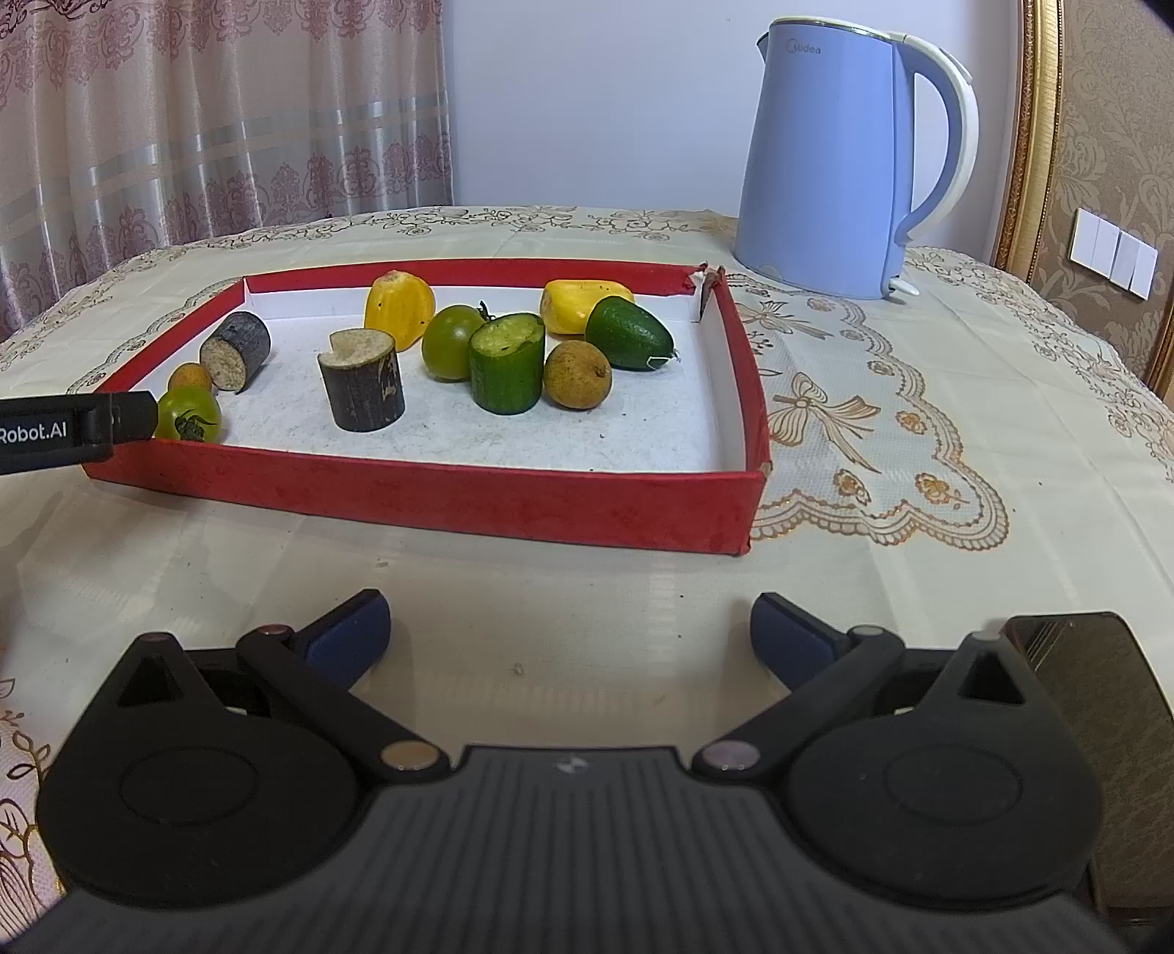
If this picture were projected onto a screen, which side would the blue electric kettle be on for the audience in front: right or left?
right
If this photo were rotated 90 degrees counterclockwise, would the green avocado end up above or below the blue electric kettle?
below
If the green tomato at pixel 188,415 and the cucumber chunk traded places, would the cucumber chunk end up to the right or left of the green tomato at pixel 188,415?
left
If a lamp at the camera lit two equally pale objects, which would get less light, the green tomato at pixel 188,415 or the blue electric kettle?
the blue electric kettle
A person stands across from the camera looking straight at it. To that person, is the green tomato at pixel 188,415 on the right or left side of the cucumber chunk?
right
